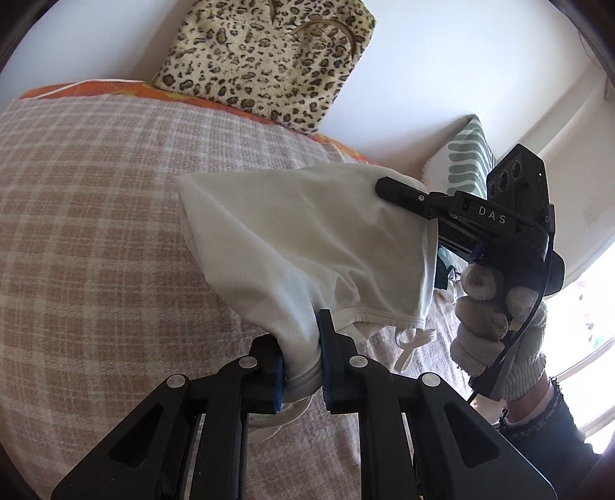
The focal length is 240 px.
depth to the striped pillow seen at (467,162) - 64.7 cm
the small white garment seen at (308,239) distance from lens - 15.5 cm
the spot at pixel (476,267) camera depth - 16.3 cm
depth of the spot at pixel (118,315) - 11.8 cm
